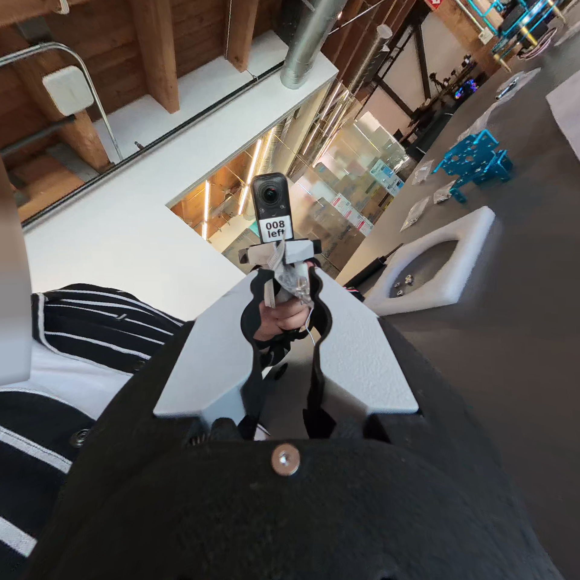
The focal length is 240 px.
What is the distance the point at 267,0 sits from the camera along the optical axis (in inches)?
121.30

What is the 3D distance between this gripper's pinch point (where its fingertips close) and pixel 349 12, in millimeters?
6884

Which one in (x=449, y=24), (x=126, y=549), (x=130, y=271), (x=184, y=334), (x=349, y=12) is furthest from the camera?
(x=349, y=12)

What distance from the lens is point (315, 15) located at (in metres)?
2.656

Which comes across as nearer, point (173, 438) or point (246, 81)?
point (173, 438)

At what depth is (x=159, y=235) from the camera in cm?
235.9

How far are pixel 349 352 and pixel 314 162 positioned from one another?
3885 millimetres

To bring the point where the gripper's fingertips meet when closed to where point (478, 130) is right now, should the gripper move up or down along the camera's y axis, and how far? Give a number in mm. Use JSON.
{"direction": "up", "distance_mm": 291}

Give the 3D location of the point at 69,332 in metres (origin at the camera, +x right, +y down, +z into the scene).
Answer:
(-0.245, 0.047, 0.270)

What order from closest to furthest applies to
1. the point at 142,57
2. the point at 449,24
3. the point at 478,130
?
the point at 478,130, the point at 142,57, the point at 449,24

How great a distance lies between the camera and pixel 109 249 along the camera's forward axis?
85.88 inches

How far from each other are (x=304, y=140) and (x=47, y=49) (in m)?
3.938

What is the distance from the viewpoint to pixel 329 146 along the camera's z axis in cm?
353.3

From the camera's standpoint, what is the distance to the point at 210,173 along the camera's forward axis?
2.799 m

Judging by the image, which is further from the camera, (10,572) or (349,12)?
(349,12)

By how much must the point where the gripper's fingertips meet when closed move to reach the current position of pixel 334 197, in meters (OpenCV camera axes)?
(0.614, -1.255, 3.191)

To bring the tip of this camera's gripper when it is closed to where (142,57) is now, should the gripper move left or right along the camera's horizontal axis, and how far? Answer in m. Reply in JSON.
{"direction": "left", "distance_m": 1.426}

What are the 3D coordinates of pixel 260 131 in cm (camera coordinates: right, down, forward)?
(-36.9, -200.8, 308.4)

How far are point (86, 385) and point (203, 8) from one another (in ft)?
12.471

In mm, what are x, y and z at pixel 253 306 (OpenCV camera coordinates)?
(-16, 7, 103)

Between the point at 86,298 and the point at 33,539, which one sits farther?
the point at 86,298

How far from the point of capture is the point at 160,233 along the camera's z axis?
236.5 centimetres

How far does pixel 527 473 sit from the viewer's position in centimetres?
9.6

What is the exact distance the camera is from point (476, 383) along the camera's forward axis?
0.137 meters

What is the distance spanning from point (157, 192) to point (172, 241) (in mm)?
542

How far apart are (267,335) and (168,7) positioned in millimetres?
2979

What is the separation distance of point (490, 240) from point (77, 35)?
3.079 meters
